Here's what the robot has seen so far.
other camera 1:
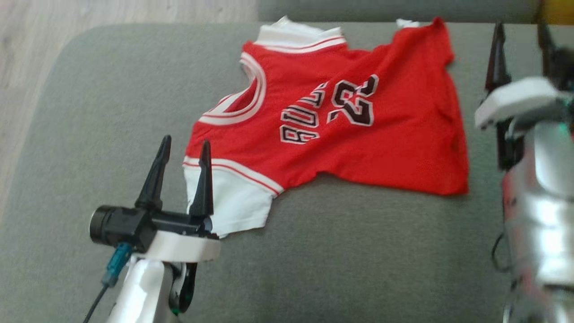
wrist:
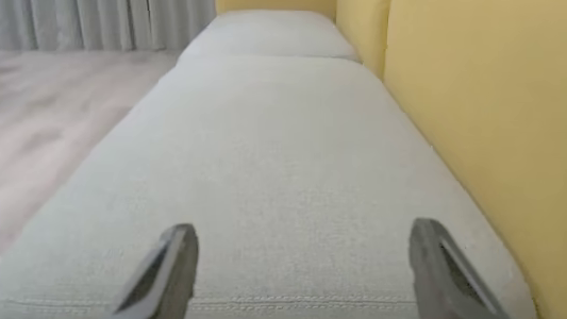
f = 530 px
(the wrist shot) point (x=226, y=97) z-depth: 99 centimetres.
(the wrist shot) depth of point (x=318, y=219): 55 centimetres.
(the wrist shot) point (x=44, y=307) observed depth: 47 centimetres.
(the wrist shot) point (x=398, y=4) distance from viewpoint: 131 centimetres.
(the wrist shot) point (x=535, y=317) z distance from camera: 50 centimetres.
